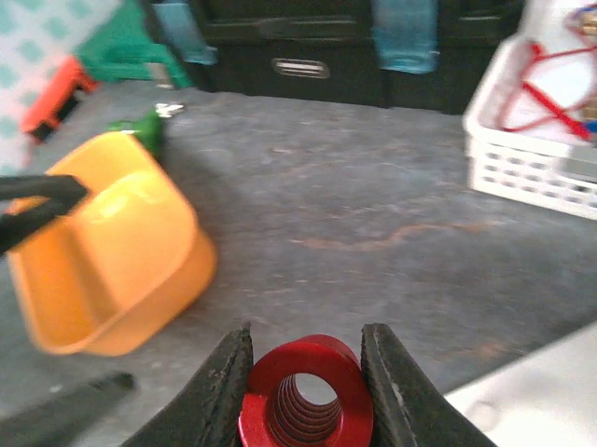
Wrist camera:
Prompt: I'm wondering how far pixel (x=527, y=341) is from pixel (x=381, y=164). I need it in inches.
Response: It's about 7.6 in.

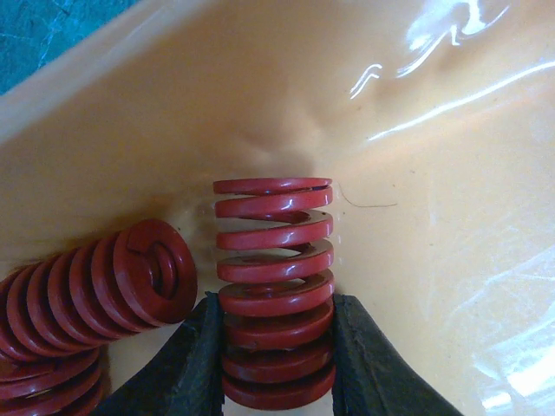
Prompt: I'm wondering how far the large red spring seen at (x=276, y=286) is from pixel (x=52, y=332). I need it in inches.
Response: It's about 2.5 in.

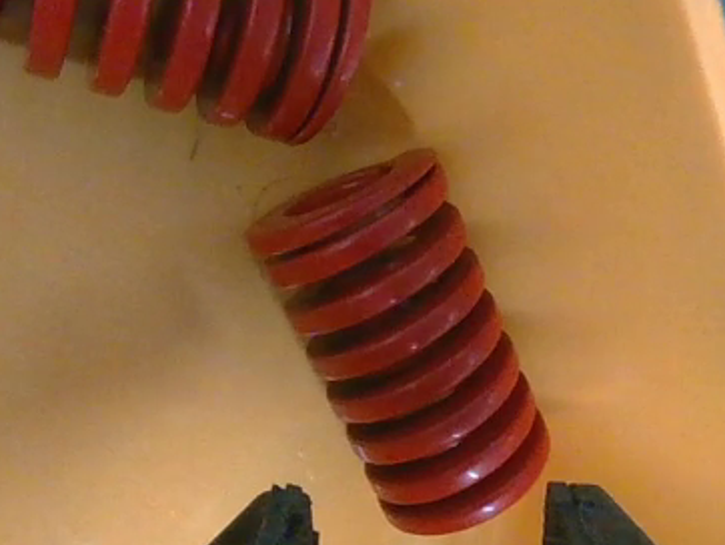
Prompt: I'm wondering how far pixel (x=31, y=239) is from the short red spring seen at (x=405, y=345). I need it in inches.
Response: It's about 2.1 in.

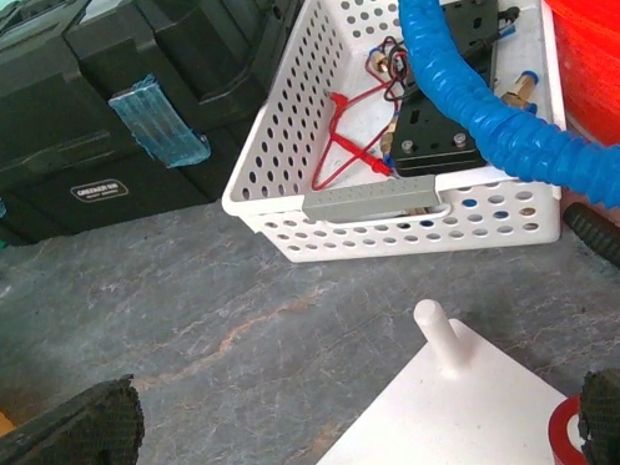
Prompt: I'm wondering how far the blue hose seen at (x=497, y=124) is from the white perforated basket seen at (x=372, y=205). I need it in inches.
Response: It's about 3.1 in.

